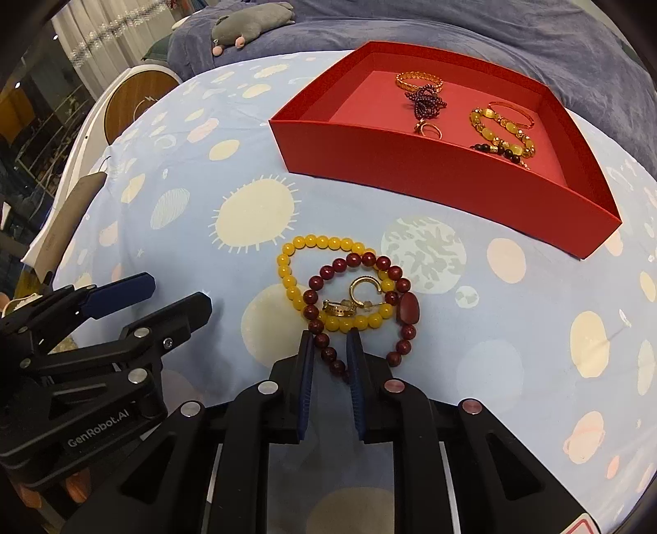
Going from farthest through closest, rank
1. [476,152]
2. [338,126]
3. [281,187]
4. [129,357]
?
[281,187]
[338,126]
[476,152]
[129,357]

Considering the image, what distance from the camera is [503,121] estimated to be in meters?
0.180

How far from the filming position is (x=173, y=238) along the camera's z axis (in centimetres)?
17.6

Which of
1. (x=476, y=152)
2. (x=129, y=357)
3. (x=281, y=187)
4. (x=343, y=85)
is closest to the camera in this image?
(x=129, y=357)

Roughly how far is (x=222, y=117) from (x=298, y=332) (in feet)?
0.949

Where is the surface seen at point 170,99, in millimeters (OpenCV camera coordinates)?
(-362, -403, 386)

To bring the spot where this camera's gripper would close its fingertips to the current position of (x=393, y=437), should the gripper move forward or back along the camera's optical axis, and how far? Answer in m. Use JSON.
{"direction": "back", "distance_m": 0.064}

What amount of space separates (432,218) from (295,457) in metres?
0.157

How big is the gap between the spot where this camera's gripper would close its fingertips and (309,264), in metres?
0.049

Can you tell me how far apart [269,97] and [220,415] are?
1.101 feet

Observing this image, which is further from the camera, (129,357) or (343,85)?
(343,85)

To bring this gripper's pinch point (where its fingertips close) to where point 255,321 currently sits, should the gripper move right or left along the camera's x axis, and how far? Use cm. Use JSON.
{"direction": "left", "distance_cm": 4.3}

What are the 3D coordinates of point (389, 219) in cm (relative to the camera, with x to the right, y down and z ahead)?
(3.7, -3.6, 15.2)

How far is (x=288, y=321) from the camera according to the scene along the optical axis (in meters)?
0.134

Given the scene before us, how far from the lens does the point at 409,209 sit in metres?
0.153

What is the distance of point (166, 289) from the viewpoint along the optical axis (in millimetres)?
156

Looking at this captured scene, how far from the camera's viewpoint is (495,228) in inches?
5.45

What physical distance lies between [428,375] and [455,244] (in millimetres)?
77

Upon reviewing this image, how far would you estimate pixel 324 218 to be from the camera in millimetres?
160

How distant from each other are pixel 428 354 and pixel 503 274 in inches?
2.67

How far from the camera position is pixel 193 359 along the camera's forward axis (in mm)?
132

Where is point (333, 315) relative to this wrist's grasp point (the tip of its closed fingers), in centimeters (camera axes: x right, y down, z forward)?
(0.1, -1.7, 0.1)

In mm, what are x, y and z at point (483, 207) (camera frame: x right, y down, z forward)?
(96, -43, 134)

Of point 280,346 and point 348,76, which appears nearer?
point 280,346

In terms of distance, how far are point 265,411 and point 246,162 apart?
20.0cm

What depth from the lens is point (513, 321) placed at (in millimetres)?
114

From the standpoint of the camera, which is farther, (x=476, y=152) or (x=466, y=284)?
(x=466, y=284)
